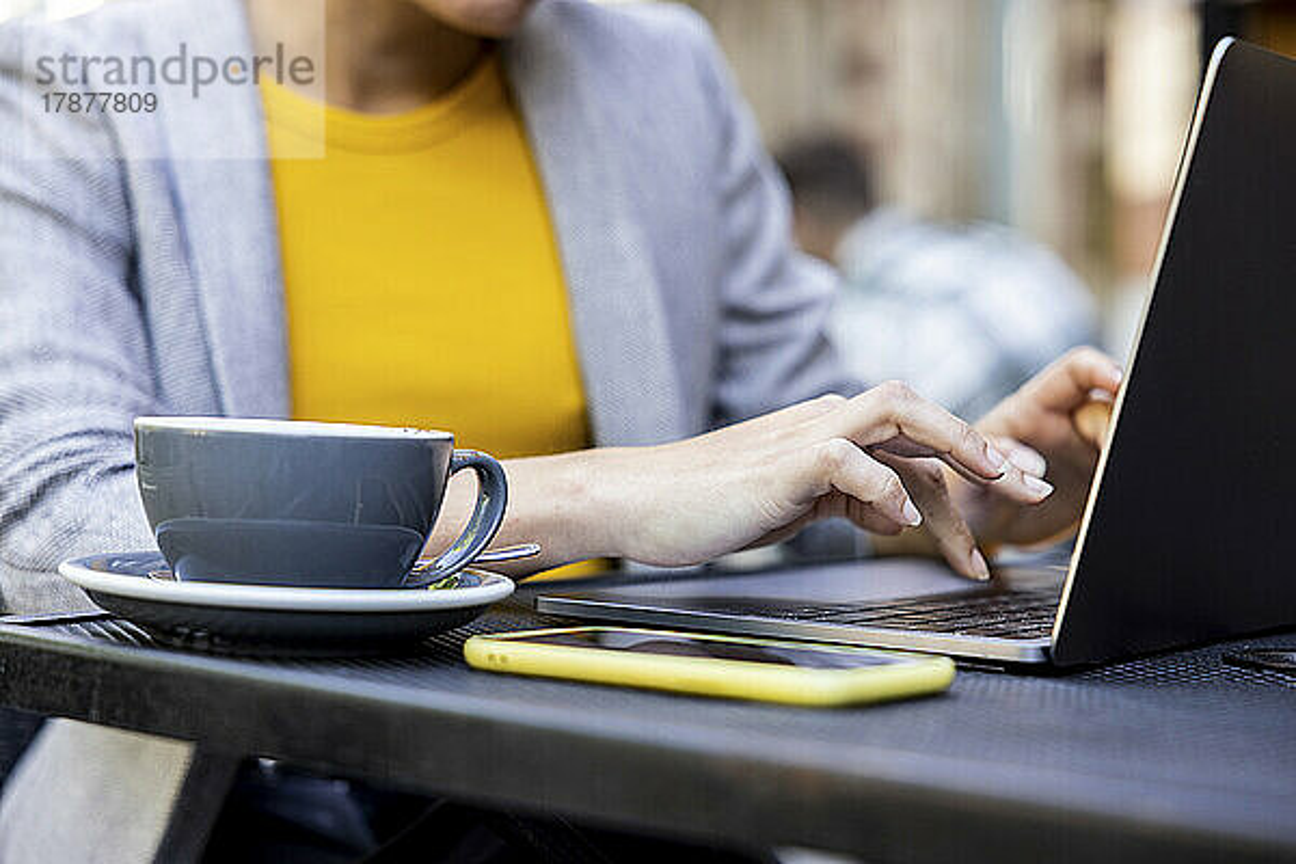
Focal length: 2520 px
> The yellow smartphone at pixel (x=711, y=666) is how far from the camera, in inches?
It's 30.4 in away.
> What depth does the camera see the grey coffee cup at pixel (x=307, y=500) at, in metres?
0.835 m, roughly.
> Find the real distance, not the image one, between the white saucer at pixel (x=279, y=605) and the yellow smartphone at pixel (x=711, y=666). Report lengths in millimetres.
I get 144 mm.
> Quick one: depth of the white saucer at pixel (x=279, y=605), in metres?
I'd estimate 0.810 m.
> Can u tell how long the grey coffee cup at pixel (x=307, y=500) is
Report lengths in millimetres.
Best guess, 122 mm.
